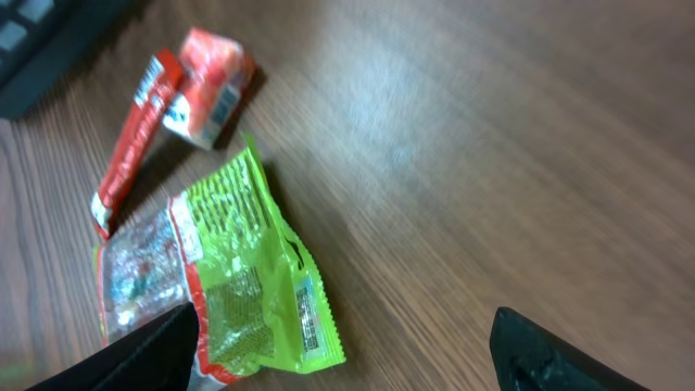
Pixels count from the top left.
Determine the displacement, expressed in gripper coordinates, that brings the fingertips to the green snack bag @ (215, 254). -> Left 8 cm, then down 5 cm, then forward 11 cm
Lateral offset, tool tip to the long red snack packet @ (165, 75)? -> Left 12 cm
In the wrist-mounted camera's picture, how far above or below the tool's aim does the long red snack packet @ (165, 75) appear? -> Up 5 cm
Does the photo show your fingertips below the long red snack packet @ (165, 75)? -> Yes
